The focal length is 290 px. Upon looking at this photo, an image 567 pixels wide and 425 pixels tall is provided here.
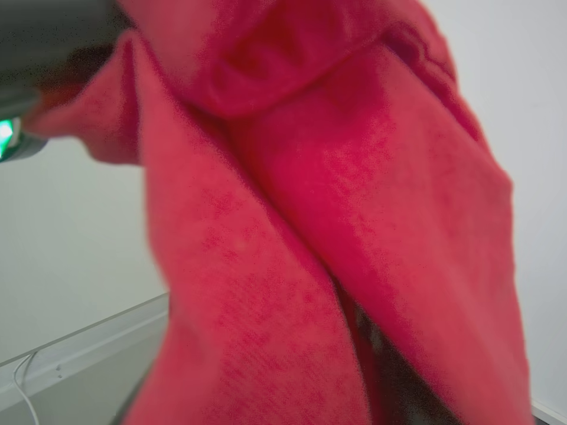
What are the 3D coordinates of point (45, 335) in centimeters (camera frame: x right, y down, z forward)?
(-48.6, 25.2, 60.0)

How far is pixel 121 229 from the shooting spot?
2.133ft

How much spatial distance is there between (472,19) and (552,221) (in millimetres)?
343

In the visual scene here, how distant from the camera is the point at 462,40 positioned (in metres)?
0.439

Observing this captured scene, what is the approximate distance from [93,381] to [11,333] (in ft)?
0.585

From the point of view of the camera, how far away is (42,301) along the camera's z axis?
586mm

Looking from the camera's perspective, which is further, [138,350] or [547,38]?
[138,350]

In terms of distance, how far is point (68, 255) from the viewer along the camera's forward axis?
0.593 meters

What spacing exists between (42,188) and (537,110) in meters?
0.826

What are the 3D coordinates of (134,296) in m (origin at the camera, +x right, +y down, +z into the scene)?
(-0.362, 0.206, 0.721)

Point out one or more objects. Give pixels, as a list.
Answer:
- cloth (305,235)

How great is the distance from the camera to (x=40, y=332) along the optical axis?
1.942 feet

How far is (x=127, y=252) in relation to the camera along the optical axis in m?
0.678

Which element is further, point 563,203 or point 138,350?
point 138,350

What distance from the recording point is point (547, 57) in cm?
36.7

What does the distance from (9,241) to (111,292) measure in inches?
9.01

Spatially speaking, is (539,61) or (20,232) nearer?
(539,61)

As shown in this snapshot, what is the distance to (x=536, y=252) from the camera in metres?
0.435
